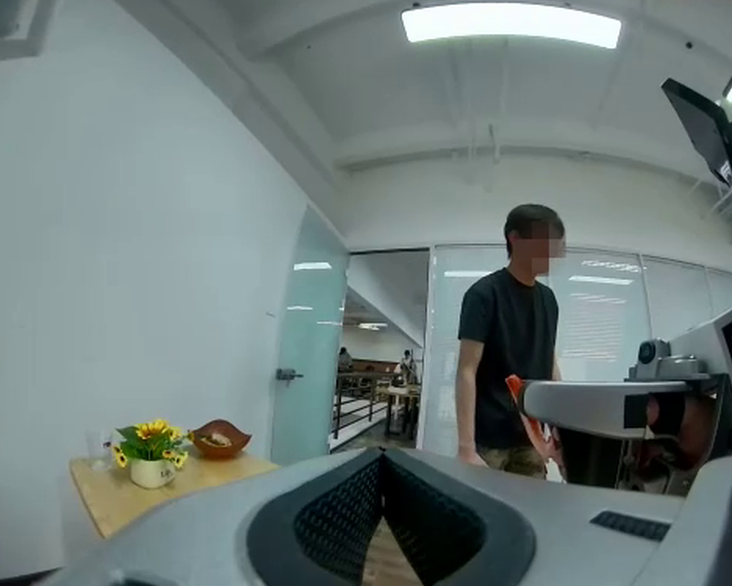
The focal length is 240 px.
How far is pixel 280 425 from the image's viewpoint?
1.46m

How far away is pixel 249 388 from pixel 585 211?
3.41 m

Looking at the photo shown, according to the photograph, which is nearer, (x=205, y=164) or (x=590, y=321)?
(x=205, y=164)

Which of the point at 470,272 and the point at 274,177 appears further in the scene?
the point at 470,272

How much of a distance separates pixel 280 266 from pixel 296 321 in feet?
1.41

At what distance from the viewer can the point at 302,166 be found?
7.513ft

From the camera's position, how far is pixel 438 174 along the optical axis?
8.472 feet

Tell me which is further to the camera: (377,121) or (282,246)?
(377,121)

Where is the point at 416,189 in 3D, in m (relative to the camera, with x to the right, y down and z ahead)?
(0.560, -1.188, 2.605)

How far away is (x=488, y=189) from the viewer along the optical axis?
90.99 inches

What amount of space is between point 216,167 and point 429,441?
2.51m

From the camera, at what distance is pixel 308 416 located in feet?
5.84

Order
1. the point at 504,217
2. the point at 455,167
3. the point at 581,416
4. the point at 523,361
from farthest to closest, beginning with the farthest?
the point at 455,167 > the point at 504,217 > the point at 523,361 > the point at 581,416

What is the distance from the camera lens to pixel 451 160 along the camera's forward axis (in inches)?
102.09

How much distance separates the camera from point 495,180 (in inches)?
91.36

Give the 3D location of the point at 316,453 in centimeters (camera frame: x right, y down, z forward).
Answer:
(-47.0, 143.6, 180.7)

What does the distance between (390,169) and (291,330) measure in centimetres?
228.7

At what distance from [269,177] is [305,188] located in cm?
78.9

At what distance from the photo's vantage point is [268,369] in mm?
1529

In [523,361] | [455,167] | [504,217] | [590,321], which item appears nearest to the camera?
[523,361]

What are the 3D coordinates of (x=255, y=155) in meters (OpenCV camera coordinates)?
(-0.740, -0.945, 1.461)

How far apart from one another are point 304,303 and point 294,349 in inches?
14.92

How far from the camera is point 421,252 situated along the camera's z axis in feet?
8.21
